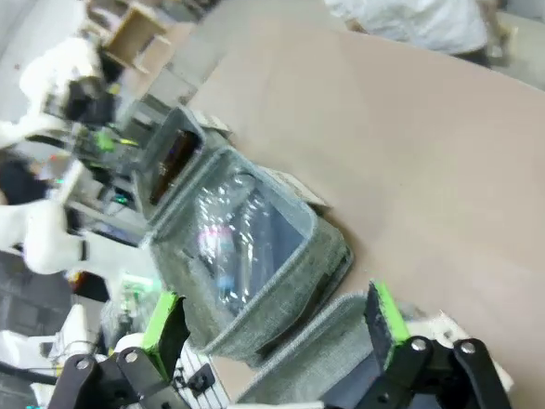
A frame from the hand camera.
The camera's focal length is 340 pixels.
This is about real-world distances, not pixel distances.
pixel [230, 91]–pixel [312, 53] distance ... 25cm
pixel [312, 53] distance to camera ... 65cm
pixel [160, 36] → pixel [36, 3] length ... 338cm
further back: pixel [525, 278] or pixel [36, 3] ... pixel [36, 3]
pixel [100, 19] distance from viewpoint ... 357cm
